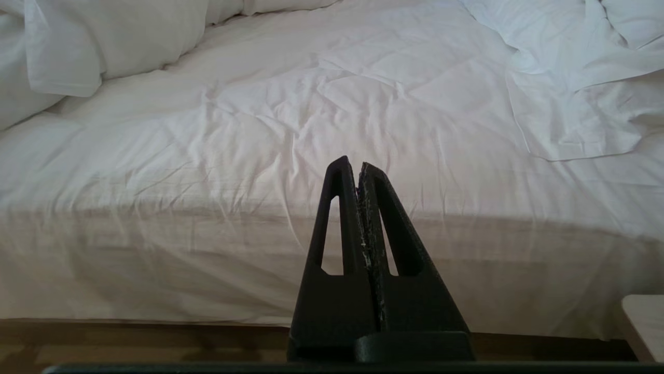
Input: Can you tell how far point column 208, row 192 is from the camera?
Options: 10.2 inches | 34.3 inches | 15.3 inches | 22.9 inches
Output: 15.3 inches
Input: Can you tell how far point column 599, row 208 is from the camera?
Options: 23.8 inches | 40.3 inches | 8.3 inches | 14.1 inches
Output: 14.1 inches
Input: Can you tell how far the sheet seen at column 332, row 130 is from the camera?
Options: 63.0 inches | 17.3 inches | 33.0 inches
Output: 17.3 inches
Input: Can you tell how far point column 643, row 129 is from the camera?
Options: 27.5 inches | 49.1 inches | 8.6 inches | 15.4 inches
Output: 15.4 inches
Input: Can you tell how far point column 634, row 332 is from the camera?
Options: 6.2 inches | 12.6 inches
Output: 12.6 inches
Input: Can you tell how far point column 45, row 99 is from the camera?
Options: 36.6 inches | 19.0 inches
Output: 19.0 inches
